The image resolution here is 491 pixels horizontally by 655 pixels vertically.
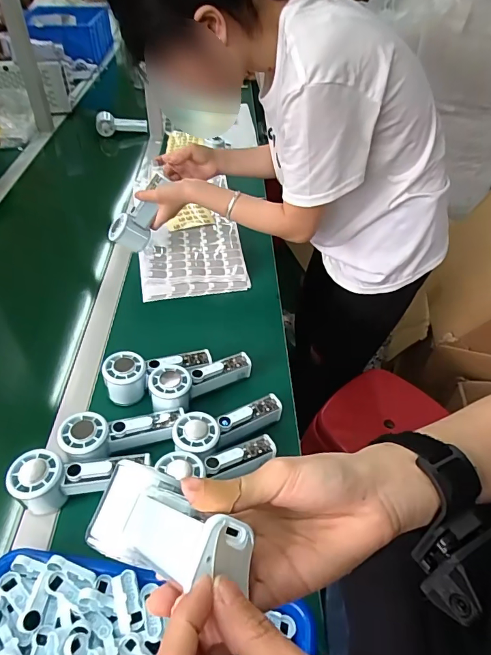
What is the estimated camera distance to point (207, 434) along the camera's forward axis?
1.677 ft

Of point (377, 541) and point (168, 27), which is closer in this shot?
point (377, 541)

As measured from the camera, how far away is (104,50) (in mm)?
1844

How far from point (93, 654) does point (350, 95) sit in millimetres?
718

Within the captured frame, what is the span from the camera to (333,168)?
64.9 centimetres

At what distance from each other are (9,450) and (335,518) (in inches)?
54.98

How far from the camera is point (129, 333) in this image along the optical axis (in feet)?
2.406

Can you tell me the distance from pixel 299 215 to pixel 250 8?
295 mm

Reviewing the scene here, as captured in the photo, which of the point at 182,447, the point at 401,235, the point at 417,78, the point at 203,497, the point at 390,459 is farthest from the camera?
the point at 401,235

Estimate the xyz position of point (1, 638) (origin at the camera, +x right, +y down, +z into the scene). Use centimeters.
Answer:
(-22.5, 28.6, 38.3)

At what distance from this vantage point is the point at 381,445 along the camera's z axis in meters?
0.262

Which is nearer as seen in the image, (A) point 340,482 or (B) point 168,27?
(A) point 340,482

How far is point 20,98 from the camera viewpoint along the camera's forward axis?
134.4cm

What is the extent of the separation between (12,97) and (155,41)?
1.007 metres

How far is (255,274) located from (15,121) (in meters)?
0.970

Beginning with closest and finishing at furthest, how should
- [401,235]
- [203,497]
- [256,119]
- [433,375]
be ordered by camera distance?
[203,497] → [401,235] → [433,375] → [256,119]

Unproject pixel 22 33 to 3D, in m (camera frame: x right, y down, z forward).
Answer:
(-0.627, -0.828, 1.171)

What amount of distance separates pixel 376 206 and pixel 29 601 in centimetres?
76.7

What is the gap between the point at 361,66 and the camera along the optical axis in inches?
22.50

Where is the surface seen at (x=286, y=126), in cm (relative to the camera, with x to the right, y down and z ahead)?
(6.0, -29.6, 61.3)

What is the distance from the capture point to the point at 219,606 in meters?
0.170

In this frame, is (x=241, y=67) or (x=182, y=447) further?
(x=241, y=67)

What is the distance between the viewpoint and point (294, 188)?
67.7cm
